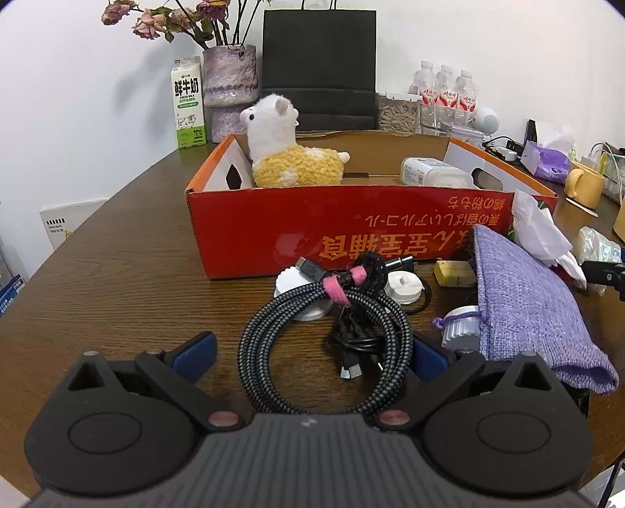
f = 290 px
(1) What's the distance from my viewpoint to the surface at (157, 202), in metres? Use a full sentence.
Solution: From the viewpoint of this photo, the surface at (157, 202) is 0.356 m away.
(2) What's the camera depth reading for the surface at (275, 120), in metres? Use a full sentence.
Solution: Seen from the camera, the surface at (275, 120) lies at a depth of 0.287 m.
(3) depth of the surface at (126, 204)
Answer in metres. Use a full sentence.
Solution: Along the camera's viewing axis, the surface at (126, 204) is 0.359 m out.
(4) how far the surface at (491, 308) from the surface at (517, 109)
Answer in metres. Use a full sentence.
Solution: In the real scene, the surface at (491, 308) and the surface at (517, 109) are separated by 0.915 m, point to point.
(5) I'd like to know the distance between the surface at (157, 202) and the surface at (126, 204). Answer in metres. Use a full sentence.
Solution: The surface at (157, 202) and the surface at (126, 204) are 0.057 m apart.
